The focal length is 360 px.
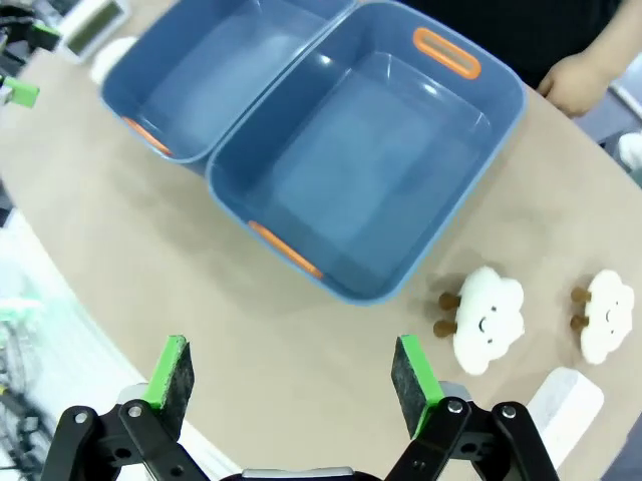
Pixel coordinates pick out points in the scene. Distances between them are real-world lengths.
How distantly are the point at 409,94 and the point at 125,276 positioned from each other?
40.7 cm

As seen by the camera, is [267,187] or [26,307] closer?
[267,187]

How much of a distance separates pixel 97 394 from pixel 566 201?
156.3 centimetres

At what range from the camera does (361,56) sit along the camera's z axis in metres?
0.40

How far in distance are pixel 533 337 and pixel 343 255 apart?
9.04 inches

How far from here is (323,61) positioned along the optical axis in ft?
1.14

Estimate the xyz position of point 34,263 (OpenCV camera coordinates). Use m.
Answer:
(-1.303, 0.069, 1.288)

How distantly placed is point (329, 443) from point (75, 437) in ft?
1.09

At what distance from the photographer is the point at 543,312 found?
0.35 m

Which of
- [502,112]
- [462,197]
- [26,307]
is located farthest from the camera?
[26,307]

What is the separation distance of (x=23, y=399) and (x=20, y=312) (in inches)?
17.18

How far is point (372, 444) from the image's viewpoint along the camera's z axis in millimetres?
348

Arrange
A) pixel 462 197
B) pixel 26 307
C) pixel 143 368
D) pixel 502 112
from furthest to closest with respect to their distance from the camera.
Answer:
pixel 26 307, pixel 143 368, pixel 502 112, pixel 462 197

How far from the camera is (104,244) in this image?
41.9cm

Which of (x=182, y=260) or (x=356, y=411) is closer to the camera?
(x=356, y=411)

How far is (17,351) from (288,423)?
1.70 m

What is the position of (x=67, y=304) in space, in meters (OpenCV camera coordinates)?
(-1.049, 0.233, 1.236)

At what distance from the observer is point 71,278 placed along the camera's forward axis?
1.383 feet

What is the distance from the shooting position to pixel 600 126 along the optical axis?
3.743 ft

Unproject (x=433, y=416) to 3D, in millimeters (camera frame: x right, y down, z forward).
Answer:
(32, 48, 92)

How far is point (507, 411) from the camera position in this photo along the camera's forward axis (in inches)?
3.58

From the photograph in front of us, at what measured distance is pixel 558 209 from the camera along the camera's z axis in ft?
1.18
